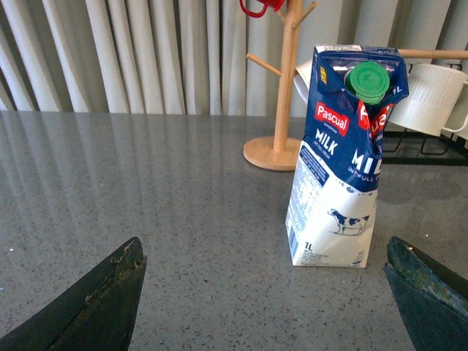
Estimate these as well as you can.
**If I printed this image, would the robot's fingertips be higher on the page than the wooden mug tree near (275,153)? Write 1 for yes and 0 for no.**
0

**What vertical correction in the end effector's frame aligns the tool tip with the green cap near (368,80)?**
up 25 mm

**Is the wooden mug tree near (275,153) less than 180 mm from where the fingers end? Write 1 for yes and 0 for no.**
0

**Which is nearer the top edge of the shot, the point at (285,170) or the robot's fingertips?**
the point at (285,170)

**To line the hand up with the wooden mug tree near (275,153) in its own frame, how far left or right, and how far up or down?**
right 63 mm and down 145 mm

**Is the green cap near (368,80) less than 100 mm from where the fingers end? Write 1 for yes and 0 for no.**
0

